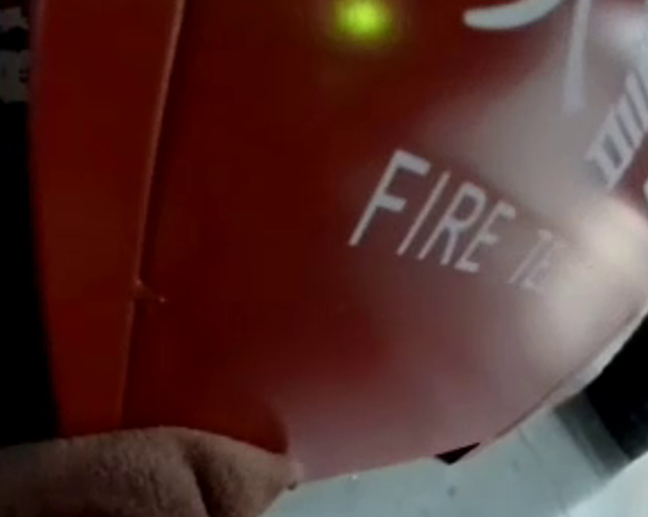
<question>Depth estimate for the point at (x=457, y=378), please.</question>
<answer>approximately 14.1 centimetres</answer>
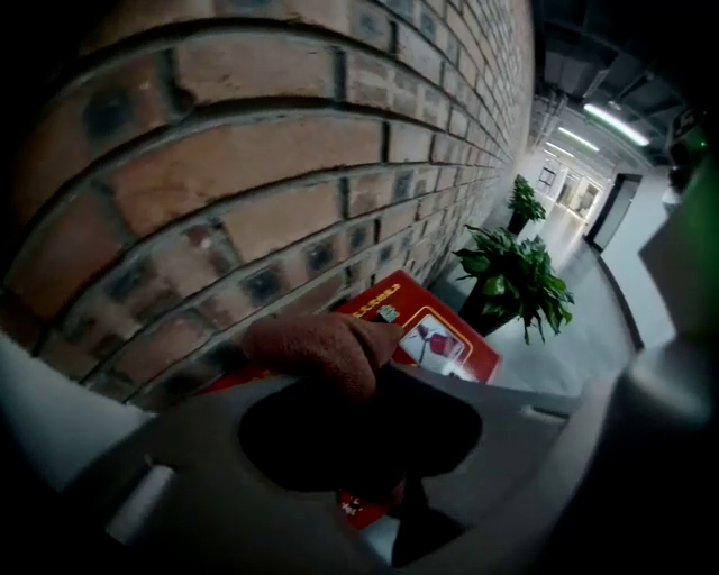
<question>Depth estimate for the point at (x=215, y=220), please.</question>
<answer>approximately 9.5 centimetres</answer>
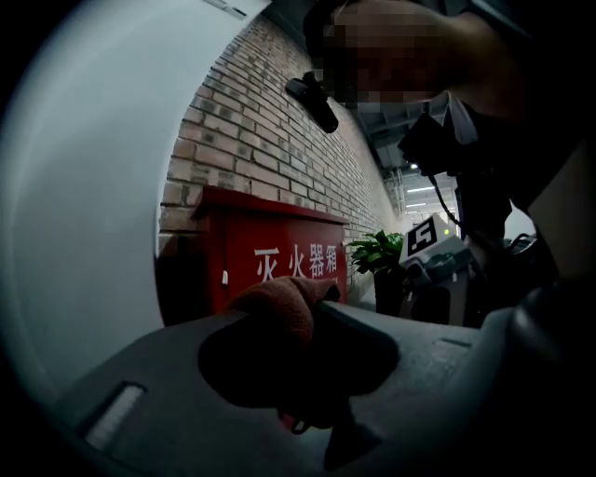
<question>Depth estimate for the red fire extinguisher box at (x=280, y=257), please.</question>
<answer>approximately 21.7 centimetres</answer>
